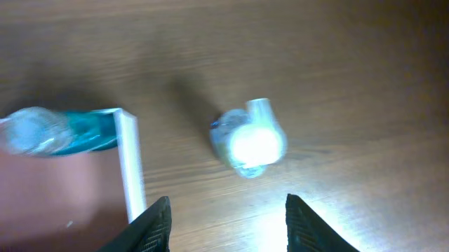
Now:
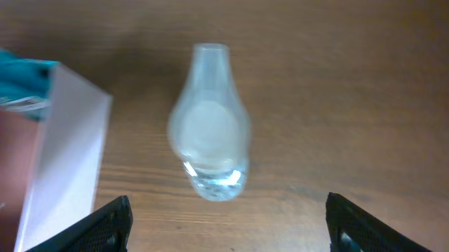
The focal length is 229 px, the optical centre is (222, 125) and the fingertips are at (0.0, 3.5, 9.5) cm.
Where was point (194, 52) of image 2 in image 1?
[193, 69]
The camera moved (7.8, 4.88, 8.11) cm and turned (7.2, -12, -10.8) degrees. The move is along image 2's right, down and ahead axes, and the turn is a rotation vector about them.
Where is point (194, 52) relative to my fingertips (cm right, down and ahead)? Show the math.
Same point in image 1: (193, 69)
Lens distortion: small
Without the rotation = (193, 69) rotated by (-7.2, 12, 10.8) degrees = (249, 99)
Disparity in x = 249 - 194 = 55 px
Pixels from centre = 249 - 222 = 27 px
Depth = (focal length * move right - pixels from centre * move ahead) / disparity = (229 * 7.8 - 27 * 8.11) / 55 = (1786.2 - 218.97) / 55 = 1567.23 / 55 = 28.5 cm
Right of the camera = (x - centre x) * depth / focal length = (194 - 222) * 28.5 / 229 = -3.5 cm
Down from the camera = (y - centre y) * depth / focal length = (52 - 125) * 28.5 / 229 = -9.1 cm
Offset = (right, down, depth) - fingertips = (-3.5, -9.1, 28.5) - (0.0, 3.5, 9.5) = (-3.5, -12.6, 19.0) cm
Between the fingers? no
